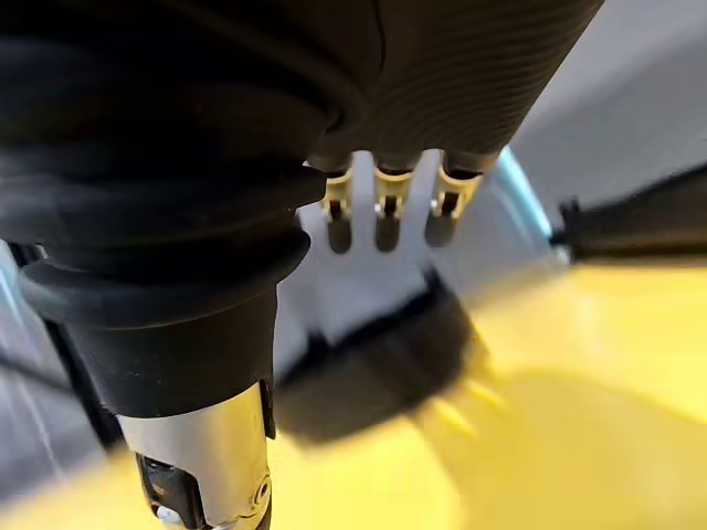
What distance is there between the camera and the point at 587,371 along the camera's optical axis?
15.8cm

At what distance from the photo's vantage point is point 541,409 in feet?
0.50

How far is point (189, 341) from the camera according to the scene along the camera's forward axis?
0.06 meters

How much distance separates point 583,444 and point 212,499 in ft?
0.41

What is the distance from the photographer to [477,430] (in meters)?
0.16

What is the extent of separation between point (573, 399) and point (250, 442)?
0.455 feet

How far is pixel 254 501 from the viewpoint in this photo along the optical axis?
0.307ft

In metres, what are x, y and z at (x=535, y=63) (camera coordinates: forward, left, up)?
(0.064, -0.037, 0.041)

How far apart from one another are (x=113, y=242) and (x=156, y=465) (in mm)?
57

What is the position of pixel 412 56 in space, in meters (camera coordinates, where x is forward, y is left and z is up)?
(0.062, -0.012, 0.041)

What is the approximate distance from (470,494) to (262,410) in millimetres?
96

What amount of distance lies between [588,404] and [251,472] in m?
0.14

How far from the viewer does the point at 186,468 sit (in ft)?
0.26

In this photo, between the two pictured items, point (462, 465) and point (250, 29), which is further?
point (462, 465)

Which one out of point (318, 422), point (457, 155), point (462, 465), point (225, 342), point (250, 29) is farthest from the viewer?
point (318, 422)

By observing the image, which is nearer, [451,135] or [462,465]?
[451,135]

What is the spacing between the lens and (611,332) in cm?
17.5

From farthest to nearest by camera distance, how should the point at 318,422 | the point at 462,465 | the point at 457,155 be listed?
the point at 318,422
the point at 462,465
the point at 457,155

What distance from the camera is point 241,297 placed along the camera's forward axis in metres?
0.06

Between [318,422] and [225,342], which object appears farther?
[318,422]

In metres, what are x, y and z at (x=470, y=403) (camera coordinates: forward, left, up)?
(0.185, -0.069, -0.069)

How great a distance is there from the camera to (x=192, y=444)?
0.08m

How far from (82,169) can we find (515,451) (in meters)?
0.16
